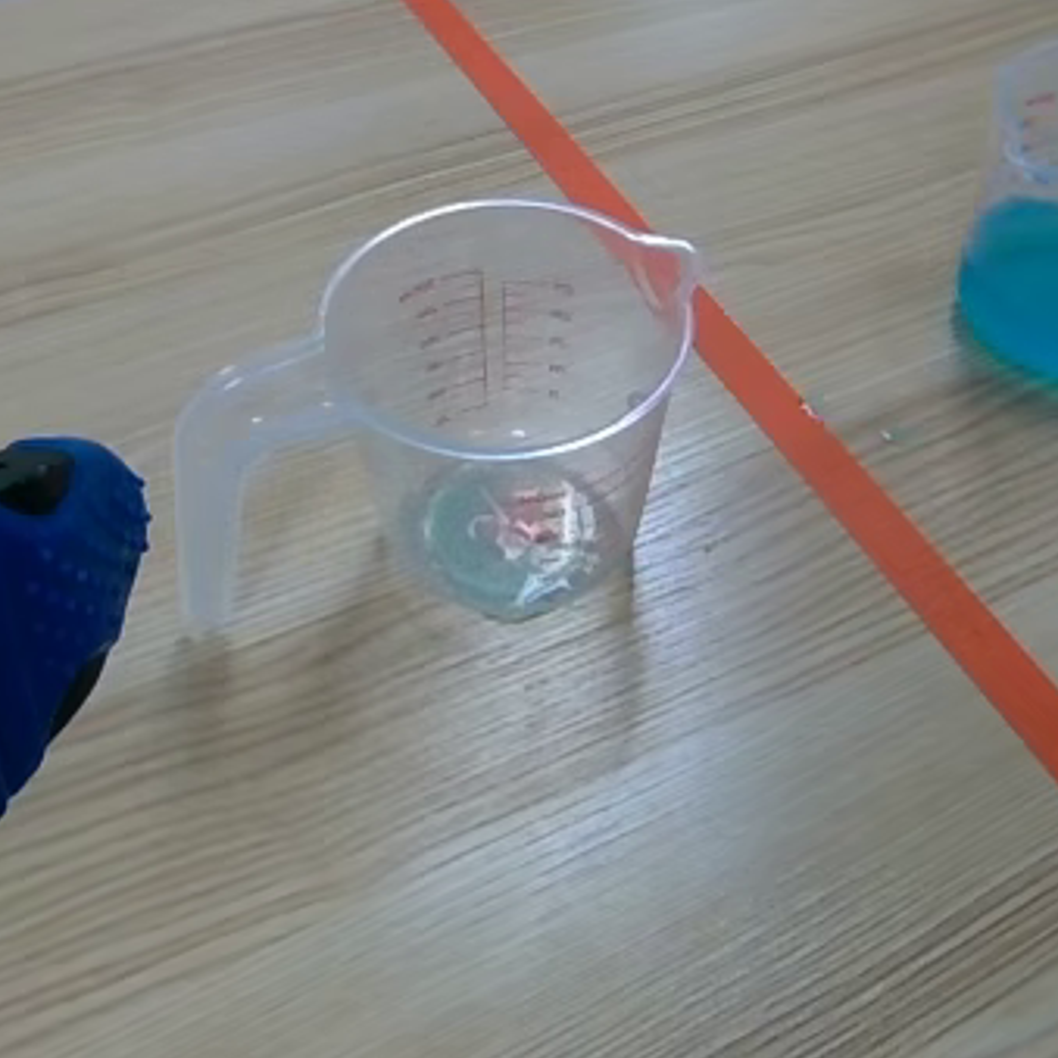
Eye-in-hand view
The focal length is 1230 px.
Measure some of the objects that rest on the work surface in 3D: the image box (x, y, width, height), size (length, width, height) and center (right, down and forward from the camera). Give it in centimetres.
- clear plastic measuring cup: [175, 200, 524, 430]; [13.4, 8.6, 8.9]; [-2.7, -2.9, 34.5] cm

